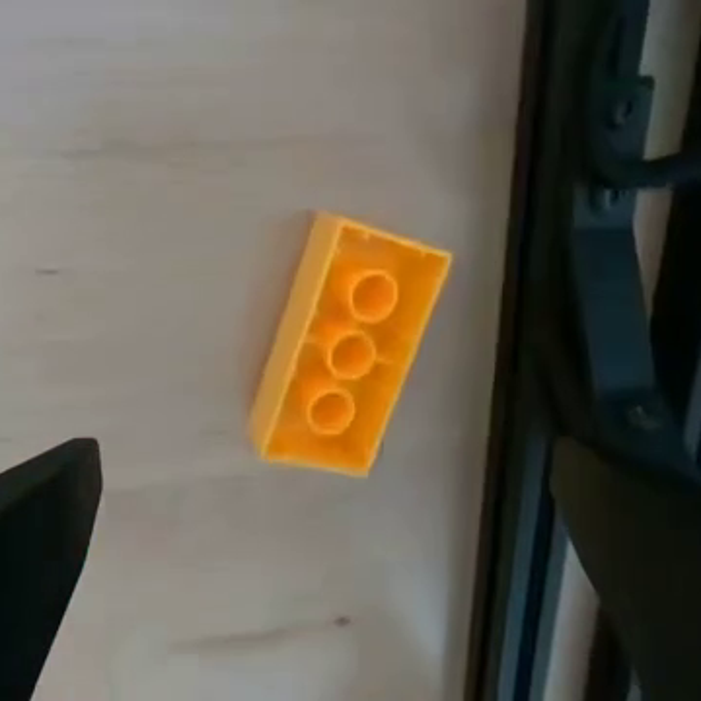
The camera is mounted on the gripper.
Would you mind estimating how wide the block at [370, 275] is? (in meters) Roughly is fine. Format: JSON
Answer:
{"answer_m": 0.04}
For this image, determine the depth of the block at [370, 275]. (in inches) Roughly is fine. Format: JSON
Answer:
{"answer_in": 6}
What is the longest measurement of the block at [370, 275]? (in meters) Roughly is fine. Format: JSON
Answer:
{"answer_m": 0.07}
